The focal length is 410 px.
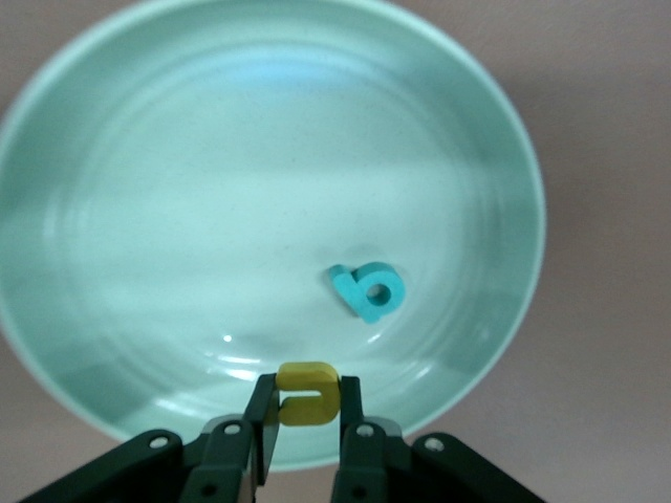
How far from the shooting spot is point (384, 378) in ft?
0.66

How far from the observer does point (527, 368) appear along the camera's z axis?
225 mm

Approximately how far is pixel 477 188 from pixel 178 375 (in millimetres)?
153

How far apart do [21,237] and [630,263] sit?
0.26 m

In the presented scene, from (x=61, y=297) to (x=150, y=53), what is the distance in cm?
9.5

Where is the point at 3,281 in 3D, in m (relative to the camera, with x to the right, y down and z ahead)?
(-0.111, 0.009, 0.134)

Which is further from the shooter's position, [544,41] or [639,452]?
[639,452]

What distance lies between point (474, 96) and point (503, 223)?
54 millimetres

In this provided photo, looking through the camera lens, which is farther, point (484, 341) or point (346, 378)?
point (484, 341)

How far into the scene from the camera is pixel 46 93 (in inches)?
4.40

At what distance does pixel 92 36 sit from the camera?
0.11 metres

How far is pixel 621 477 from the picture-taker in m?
0.29

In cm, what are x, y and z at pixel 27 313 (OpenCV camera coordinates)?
(-11.1, 2.2, 14.4)

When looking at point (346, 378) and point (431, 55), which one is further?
point (346, 378)

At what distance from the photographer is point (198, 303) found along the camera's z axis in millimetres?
172

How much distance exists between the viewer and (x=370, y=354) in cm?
19.6

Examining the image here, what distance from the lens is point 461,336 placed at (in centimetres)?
18.8

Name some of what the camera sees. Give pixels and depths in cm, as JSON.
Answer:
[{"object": "green plate", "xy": [158, 210], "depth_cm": 15.1}]
